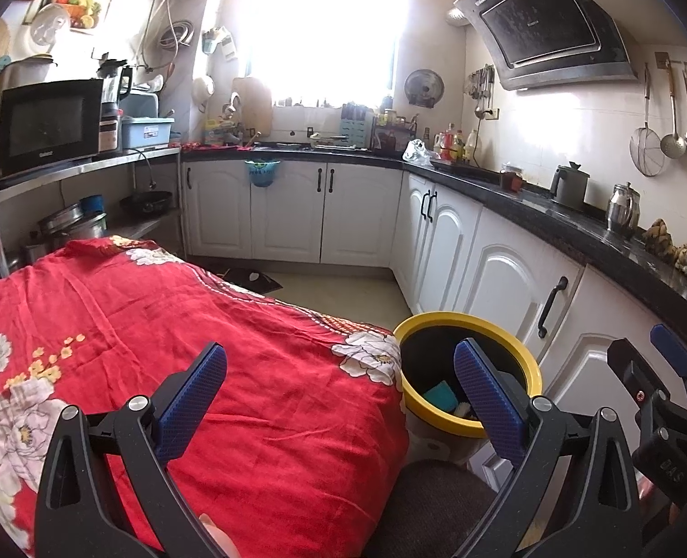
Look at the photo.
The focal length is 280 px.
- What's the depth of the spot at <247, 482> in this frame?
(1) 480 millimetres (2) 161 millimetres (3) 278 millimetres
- 2
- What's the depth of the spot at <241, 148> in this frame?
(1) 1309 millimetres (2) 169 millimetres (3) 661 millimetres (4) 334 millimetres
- 1
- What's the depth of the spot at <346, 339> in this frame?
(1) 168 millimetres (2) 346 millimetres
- 2
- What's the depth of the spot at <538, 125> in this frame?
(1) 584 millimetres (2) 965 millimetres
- 2
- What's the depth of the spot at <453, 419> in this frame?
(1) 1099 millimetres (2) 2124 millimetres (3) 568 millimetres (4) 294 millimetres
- 4
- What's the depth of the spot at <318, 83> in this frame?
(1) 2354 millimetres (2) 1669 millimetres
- 2
